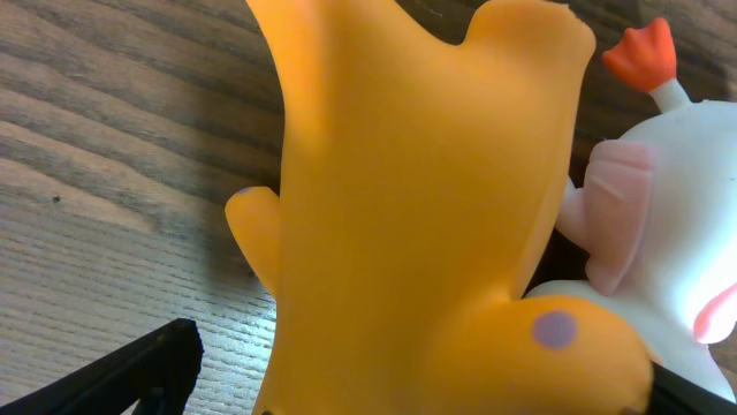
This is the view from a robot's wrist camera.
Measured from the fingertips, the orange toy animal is 0.03 meters away.
